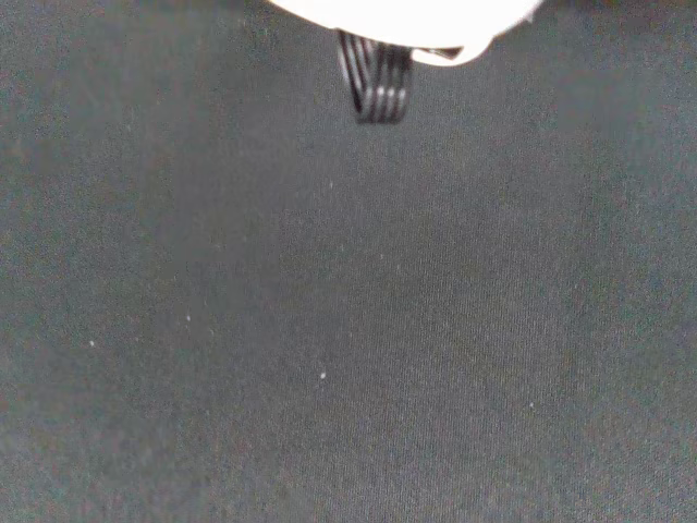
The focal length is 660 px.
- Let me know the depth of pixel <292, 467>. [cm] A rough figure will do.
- 19 cm
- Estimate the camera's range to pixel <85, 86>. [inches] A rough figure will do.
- 8 in
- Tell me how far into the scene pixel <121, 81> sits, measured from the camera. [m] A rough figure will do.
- 0.21 m
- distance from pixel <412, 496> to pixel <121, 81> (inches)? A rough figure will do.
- 6 in
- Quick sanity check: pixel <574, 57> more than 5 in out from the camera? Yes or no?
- Yes
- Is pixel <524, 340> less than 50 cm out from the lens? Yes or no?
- Yes
